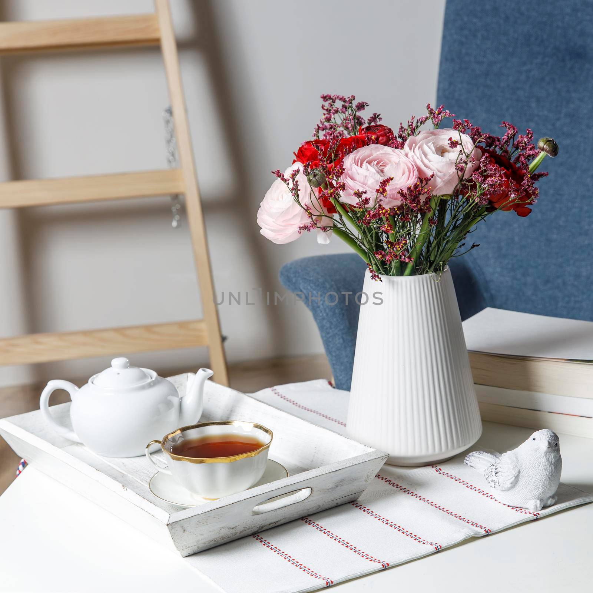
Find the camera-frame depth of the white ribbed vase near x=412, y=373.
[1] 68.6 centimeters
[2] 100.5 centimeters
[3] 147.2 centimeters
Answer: [2]
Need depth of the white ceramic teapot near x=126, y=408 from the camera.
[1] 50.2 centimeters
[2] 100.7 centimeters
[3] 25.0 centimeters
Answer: [2]
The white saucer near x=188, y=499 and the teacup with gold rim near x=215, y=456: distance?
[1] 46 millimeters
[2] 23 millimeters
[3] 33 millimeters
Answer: [1]
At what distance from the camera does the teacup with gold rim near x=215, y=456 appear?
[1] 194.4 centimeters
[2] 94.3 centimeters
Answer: [2]
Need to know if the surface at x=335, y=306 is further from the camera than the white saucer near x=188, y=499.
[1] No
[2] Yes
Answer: [2]
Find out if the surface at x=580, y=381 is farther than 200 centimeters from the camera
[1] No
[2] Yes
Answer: [1]
